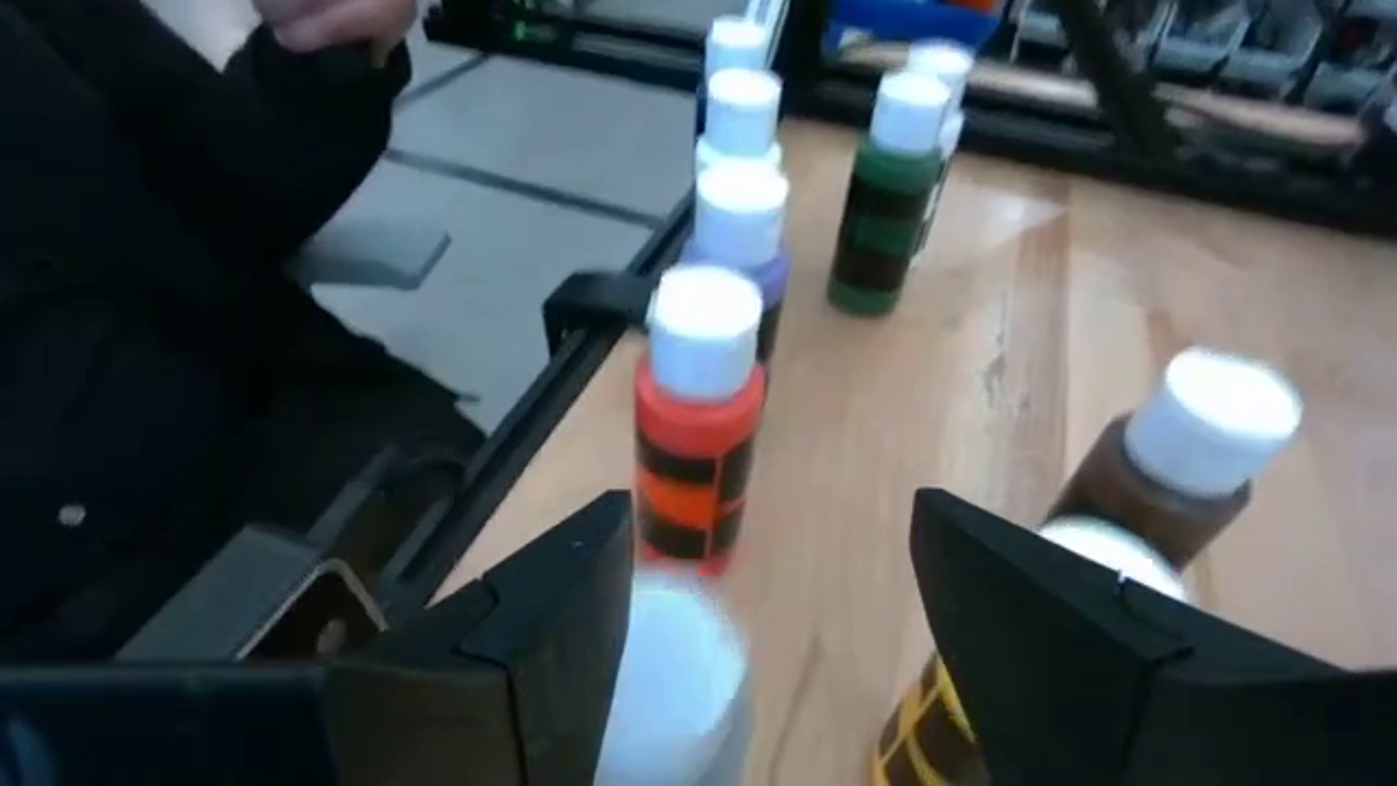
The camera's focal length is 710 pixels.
Question: Suppose a robot labels objects in order along a horizontal pass, and the orange bottle at (701,378) gets an earlier label than the brown bottle at (1175,459). Did it start at the right or left?
Answer: left

Question: To list the brown bottle at (1175,459) ahead of the orange bottle at (701,378) when naming things across the image from one edge to the other, which edge, left or right, do you begin at?
Answer: right

